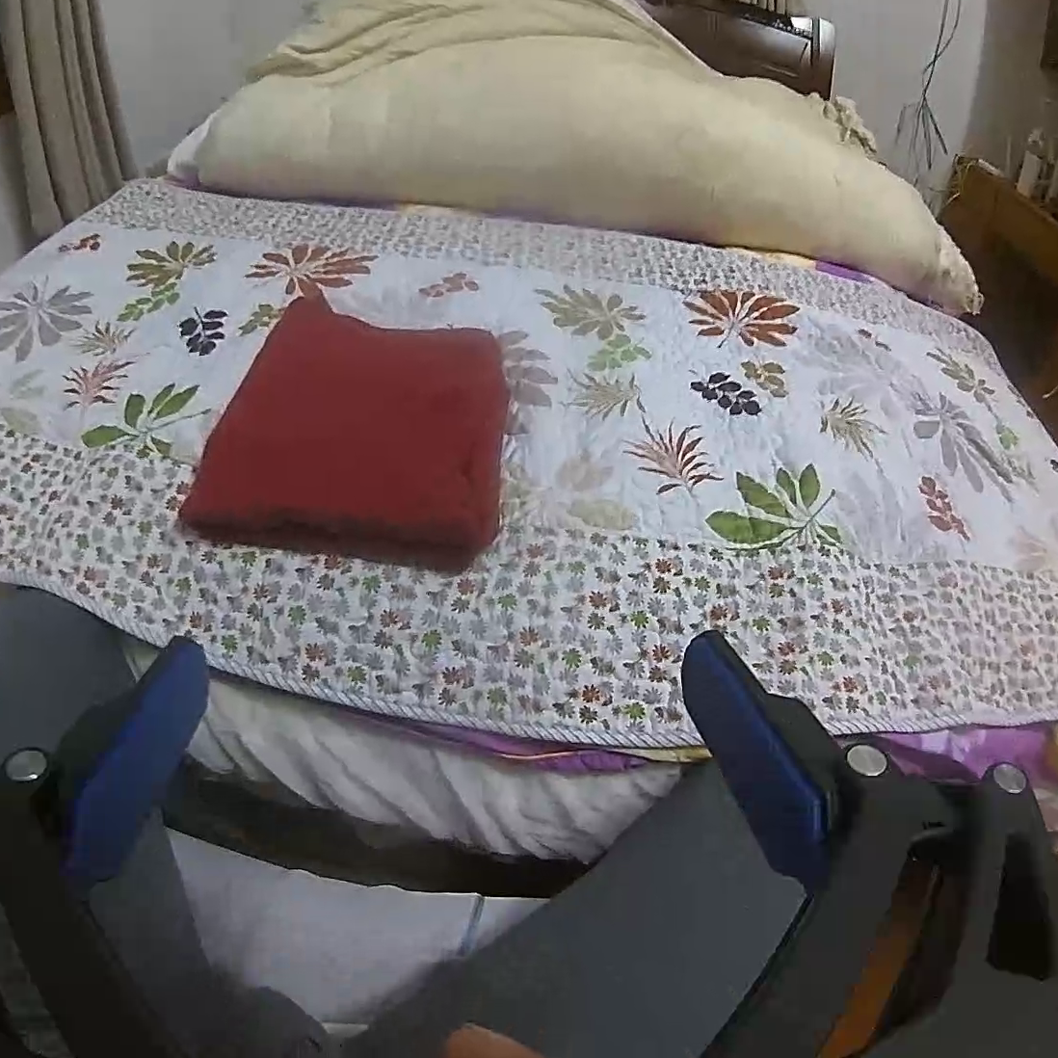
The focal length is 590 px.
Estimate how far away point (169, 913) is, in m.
0.251
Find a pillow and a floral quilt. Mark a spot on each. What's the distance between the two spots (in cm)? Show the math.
Pillow: pixel (356, 440), depth: about 46.0 cm
Floral quilt: pixel (800, 462), depth: about 49.3 cm
Gap across the image: about 41.2 cm
Depth gap = 49.3 - 46.0 = 3.3 cm
Total distance = sqrt(gap across the image^2 + depth gap^2) = sqrt(41.2^2 + 3.3^2) = 41.3 cm
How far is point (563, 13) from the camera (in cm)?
92.9
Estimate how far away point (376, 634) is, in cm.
40.5
